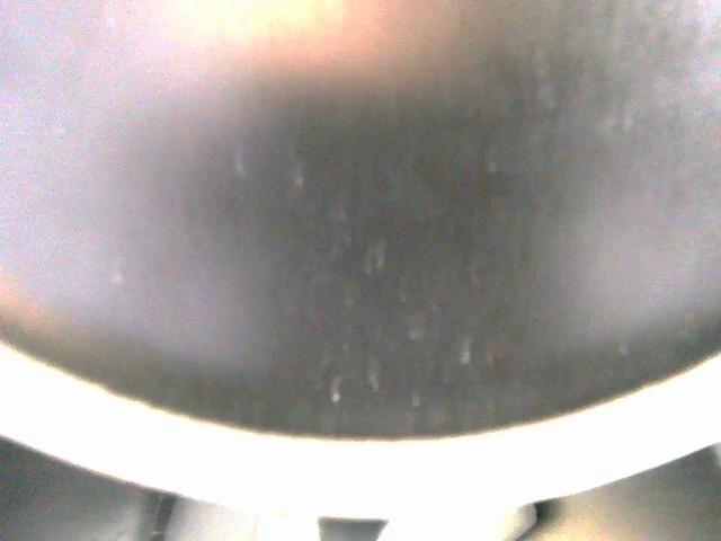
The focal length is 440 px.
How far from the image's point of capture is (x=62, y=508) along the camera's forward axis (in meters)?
0.045

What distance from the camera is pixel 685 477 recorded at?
3.8 centimetres

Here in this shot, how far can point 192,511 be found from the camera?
7.1 cm

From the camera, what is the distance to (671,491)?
40 mm

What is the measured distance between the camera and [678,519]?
0.039 m

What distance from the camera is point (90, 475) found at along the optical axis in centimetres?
5.0

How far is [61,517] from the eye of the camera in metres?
0.045

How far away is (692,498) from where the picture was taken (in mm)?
38

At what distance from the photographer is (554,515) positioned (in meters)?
0.062
